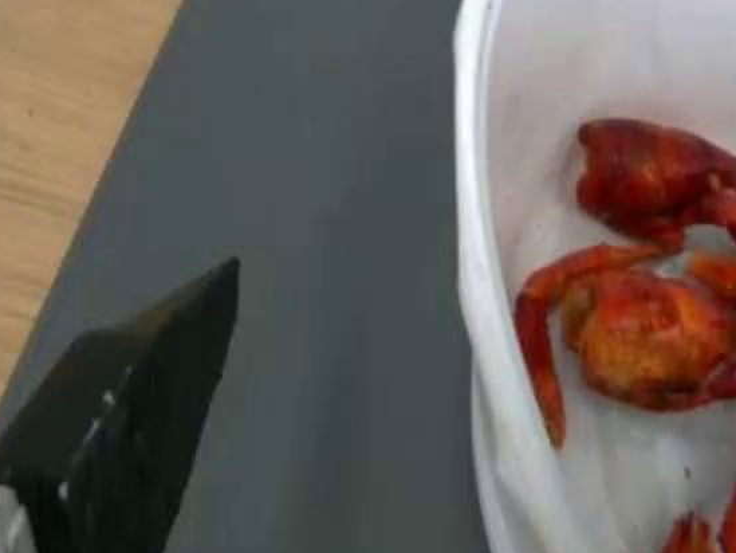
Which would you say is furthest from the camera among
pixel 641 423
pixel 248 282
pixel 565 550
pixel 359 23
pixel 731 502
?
pixel 359 23

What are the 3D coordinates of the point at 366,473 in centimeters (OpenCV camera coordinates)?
(0.0, 4.2, 18.4)

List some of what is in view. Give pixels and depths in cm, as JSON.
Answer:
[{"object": "crayfish shells", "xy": [653, 333], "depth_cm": 16.1}]

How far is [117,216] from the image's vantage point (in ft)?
0.705

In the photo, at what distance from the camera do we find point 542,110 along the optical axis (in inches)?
7.56

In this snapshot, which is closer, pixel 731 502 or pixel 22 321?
pixel 731 502

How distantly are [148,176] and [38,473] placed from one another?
15.1cm

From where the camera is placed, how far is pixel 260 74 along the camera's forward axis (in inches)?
9.67

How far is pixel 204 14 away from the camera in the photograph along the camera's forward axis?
0.841 ft

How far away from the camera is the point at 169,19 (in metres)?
0.256

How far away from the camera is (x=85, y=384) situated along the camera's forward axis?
0.093 meters

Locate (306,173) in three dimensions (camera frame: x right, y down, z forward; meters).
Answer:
(-0.020, -0.026, 0.227)

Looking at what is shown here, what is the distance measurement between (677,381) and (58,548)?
0.472ft

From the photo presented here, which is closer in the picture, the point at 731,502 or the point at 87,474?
the point at 87,474

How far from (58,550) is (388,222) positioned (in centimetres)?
15.1

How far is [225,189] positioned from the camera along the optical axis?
22.2cm

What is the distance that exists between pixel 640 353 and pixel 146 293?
0.143 meters

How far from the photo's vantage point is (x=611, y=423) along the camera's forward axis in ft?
0.587
